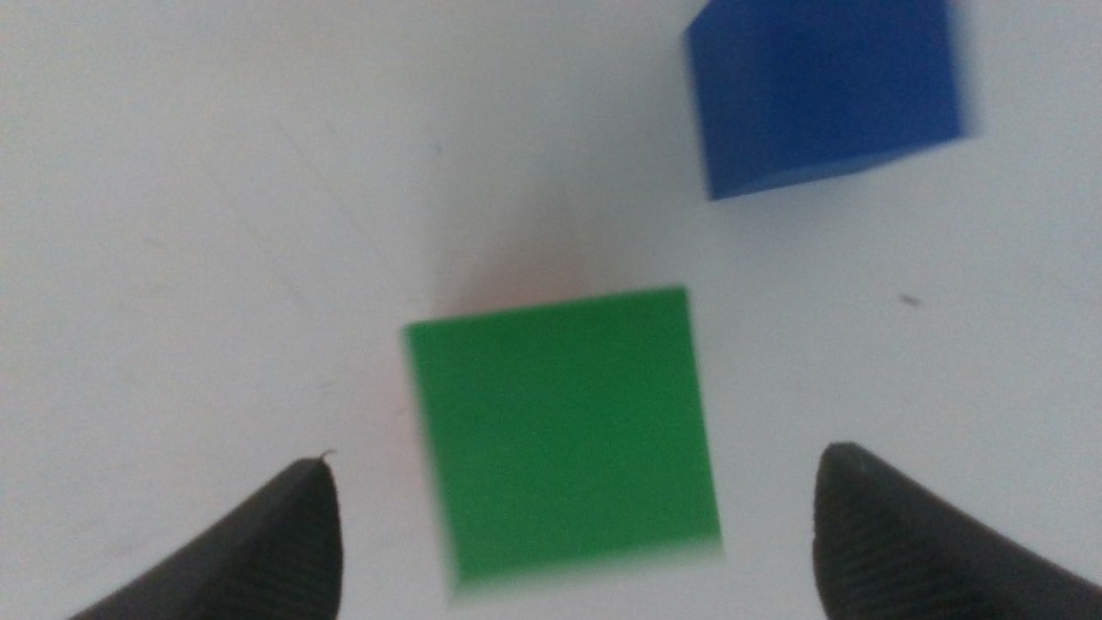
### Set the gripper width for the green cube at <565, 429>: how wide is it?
About 5 centimeters, judging by the image.

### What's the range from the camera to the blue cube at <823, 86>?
Depth: 19 centimeters.

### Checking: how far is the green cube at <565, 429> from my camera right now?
Roughly 14 centimeters from the viewpoint.

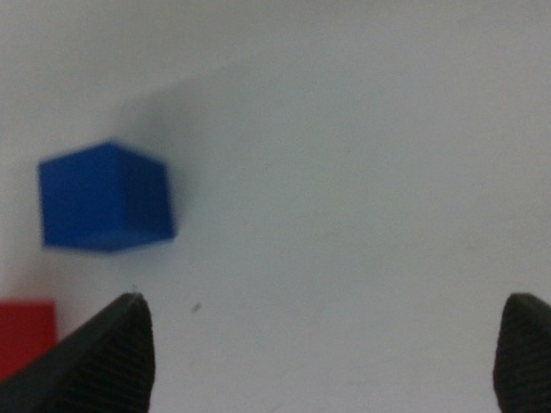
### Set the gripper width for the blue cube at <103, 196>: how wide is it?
About 7 centimeters, judging by the image.

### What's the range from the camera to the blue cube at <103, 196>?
Depth: 30 centimeters.

